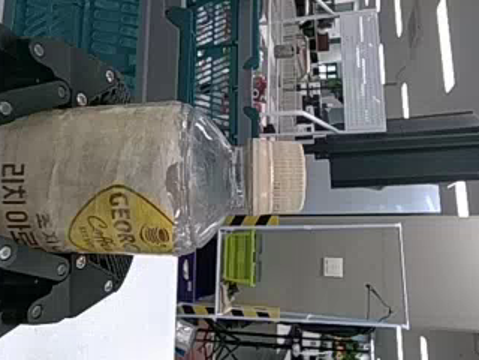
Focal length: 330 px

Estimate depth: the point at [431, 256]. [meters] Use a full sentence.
From where the picture was taken, the point at [431, 256] is about 2.00 m away.
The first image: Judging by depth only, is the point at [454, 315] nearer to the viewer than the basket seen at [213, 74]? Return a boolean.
False
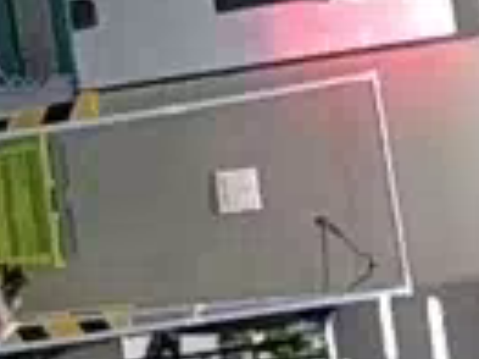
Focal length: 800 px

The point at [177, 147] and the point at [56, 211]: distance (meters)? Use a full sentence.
Measured point to point, the point at [177, 147] and the point at [56, 211] are 0.44 m apart.
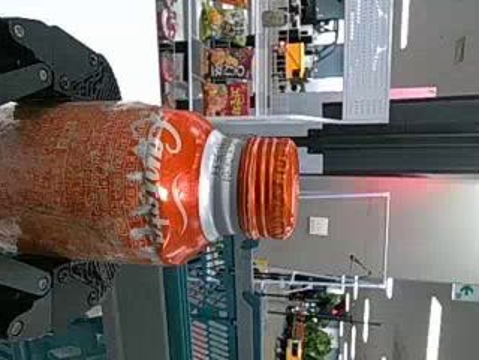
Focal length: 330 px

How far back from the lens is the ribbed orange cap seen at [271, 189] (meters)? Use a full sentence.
The ribbed orange cap seen at [271, 189] lies at roughly 0.12 m from the camera.
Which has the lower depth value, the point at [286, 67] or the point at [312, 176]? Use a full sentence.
For the point at [286, 67] versus the point at [312, 176], closer to the camera is the point at [312, 176].
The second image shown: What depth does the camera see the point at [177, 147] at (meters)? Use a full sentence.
Measured from the camera, the point at [177, 147] is 2.35 m away.
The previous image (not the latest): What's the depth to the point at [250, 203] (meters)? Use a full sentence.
Along the camera's viewing axis, the point at [250, 203] is 2.36 m out.
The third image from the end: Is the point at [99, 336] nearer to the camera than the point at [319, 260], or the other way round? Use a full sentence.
Comparing the point at [319, 260] with the point at [99, 336], the nearer to the camera is the point at [99, 336].
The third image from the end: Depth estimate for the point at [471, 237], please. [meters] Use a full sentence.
The distance from the camera to the point at [471, 237] comes out to 1.96 m.
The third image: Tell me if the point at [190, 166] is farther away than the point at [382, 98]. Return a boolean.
False
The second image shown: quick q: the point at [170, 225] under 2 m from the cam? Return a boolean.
False
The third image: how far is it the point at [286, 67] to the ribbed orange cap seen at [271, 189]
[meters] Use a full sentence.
Between the point at [286, 67] and the ribbed orange cap seen at [271, 189], the distance is 7.74 m.
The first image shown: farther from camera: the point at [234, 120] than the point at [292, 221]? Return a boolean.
False
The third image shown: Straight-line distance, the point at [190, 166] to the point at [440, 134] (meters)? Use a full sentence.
The straight-line distance between the point at [190, 166] and the point at [440, 134] is 1.48 m.
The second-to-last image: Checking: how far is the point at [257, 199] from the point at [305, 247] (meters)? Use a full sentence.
The distance from the point at [257, 199] to the point at [305, 247] is 0.19 m.
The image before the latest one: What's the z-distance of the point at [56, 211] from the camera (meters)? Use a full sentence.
Along the camera's viewing axis, the point at [56, 211] is 2.07 m out.
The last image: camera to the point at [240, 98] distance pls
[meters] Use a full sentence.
From the look of it, the point at [240, 98] is 1.49 m from the camera.
